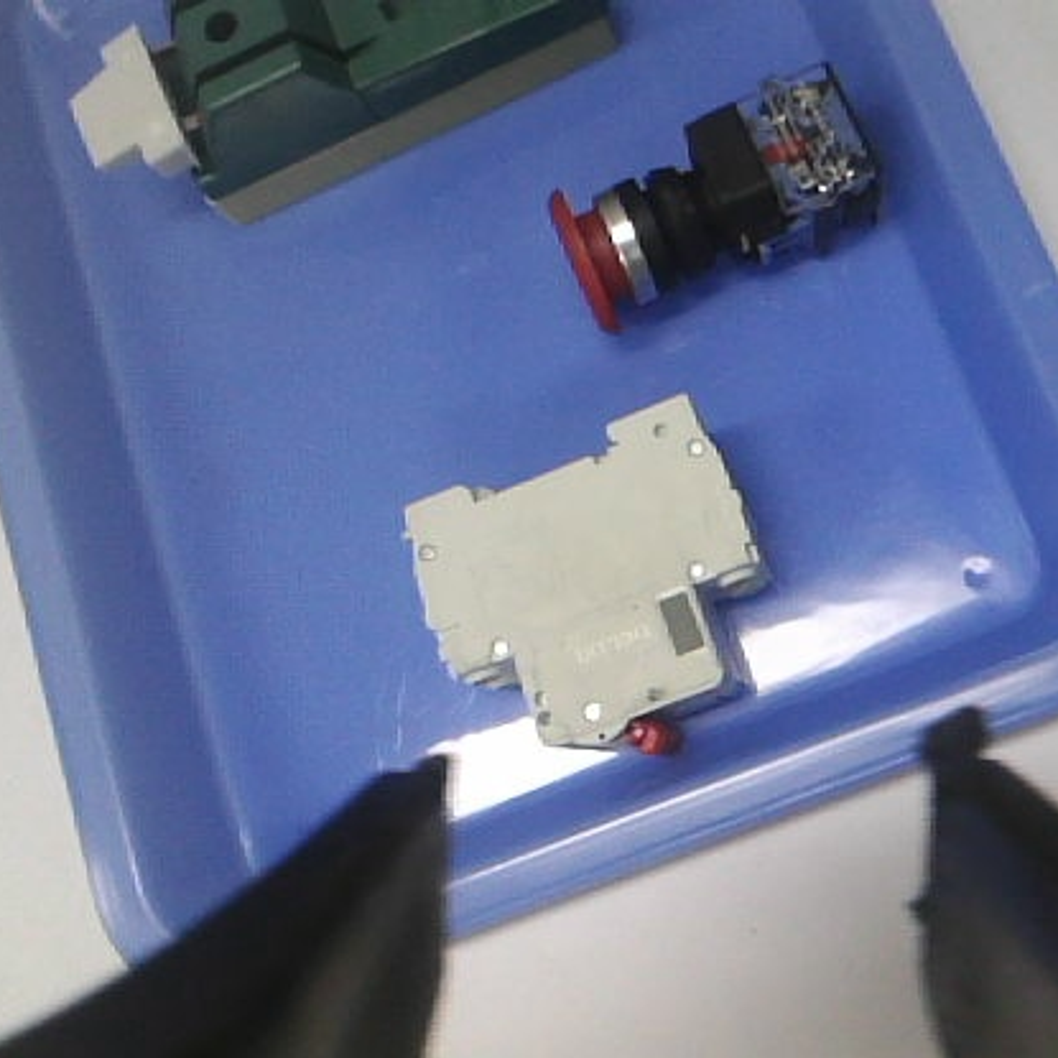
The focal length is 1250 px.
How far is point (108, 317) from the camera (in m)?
0.358
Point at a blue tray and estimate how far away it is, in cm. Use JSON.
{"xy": [220, 406], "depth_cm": 34.7}
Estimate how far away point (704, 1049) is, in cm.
30.1
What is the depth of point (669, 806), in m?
0.283
